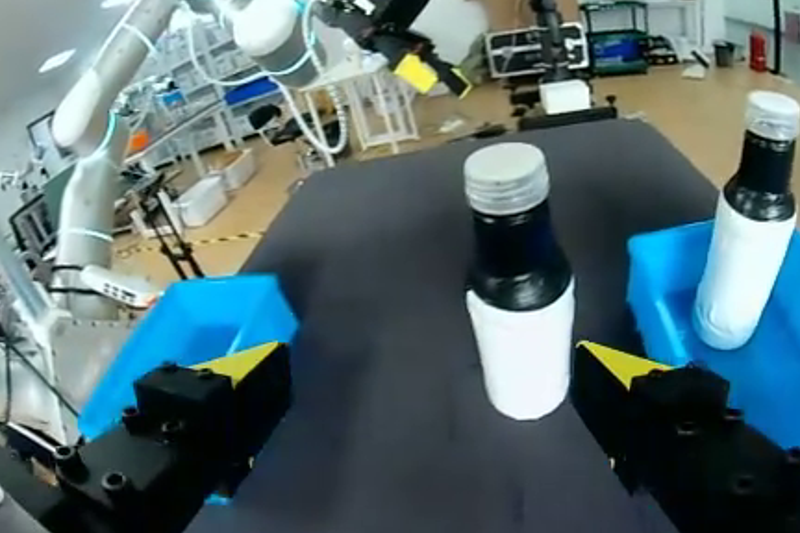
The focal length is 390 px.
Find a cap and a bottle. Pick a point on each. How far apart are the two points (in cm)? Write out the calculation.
Cap: at (504, 176), depth ≈ 17.4 cm
Bottle: at (521, 278), depth ≈ 19.7 cm
Gap in the image plane ≈ 5.1 cm
Depth gap = 19.7 - 17.4 = 2.3 cm
Straight-line distance = sqrt(gap in the image plane^2 + depth gap^2) = sqrt(5.1^2 + 2.3^2) = 5.6 cm
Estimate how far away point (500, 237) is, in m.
0.190
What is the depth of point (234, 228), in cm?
237.2
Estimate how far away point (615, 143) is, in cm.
61.4
